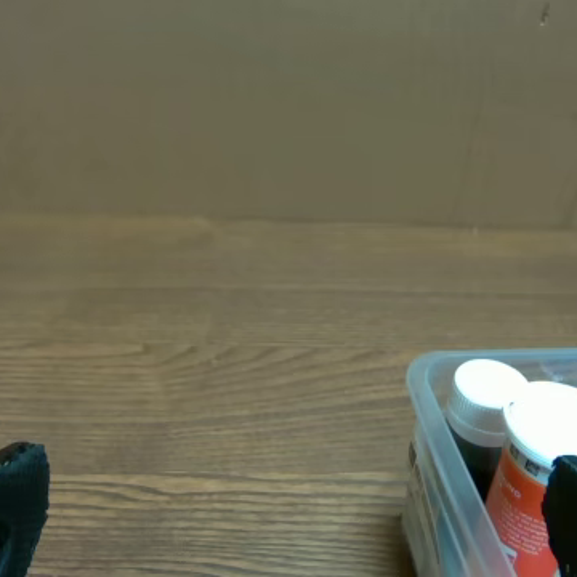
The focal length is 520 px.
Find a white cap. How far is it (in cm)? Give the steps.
Location: (491, 382)
Endpoints: (465, 440), (498, 361)
Span in the image = √((498 - 465)² + (440 - 361)²) = 86 px
Physical span ≈ 3.4 cm
Depth = focal length · physical span / span in the image = 520 · 3.4 / 86 = 20.6 cm
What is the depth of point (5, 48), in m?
0.519
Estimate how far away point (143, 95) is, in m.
0.548
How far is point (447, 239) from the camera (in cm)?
60.1
